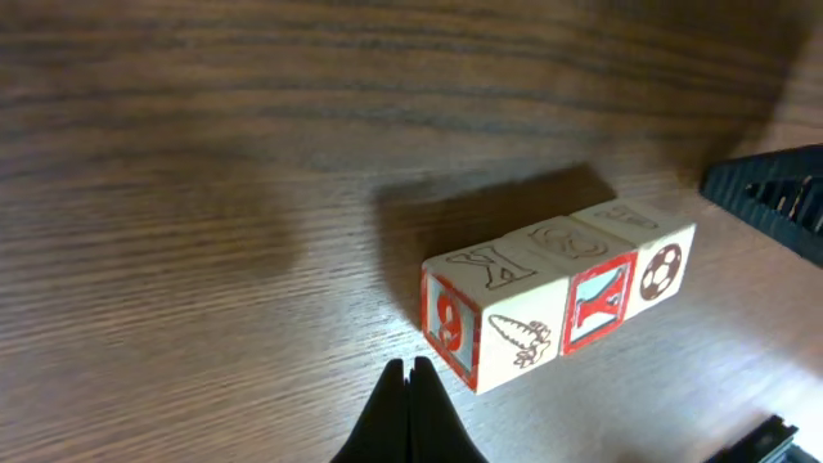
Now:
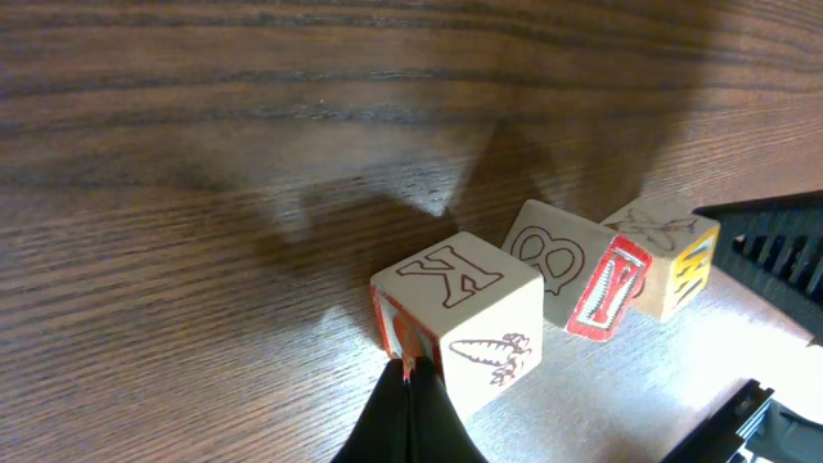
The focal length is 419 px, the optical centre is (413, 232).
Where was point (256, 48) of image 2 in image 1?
[366, 64]
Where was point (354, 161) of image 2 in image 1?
[426, 158]
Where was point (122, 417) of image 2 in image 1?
[231, 346]
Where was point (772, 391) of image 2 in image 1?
[795, 429]
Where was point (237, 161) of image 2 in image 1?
[341, 150]
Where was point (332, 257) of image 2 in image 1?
[400, 236]
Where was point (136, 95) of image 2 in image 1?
[281, 94]
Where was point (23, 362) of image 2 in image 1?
[176, 288]
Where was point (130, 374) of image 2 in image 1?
[242, 311]
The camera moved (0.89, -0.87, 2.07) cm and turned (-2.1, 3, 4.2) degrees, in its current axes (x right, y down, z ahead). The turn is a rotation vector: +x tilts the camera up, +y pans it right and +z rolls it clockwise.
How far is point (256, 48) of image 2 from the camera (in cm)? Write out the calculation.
In image 1: (366, 64)
Lens distortion: small
With the camera's turn undone = (366, 64) rotated by (2.1, -3, -4.2) degrees = (330, 49)
Parallax in x = 330 - 256 = 74 px
Pixels from centre = 330 - 413 = -83 px
Depth = (focal length * move right - pixels from centre * move ahead) / parallax = (419 * 0.89 - (-83) * 2.07) / 74 = (372.91 - (-171.81)) / 74 = 544.72 / 74 = 7.4 cm
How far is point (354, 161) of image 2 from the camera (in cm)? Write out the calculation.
In image 1: (426, 158)
Lens distortion: small
With the camera's turn undone = (426, 158) rotated by (2.1, -3, -4.2) degrees = (398, 142)
Parallax in x = 398 - 354 = 44 px
Pixels from centre = 398 - 413 = -15 px
Depth = (focal length * move right - pixels from centre * move ahead) / parallax = (419 * 0.89 - (-15) * 2.07) / 44 = (372.91 - (-31.05)) / 44 = 403.96 / 44 = 9.2 cm
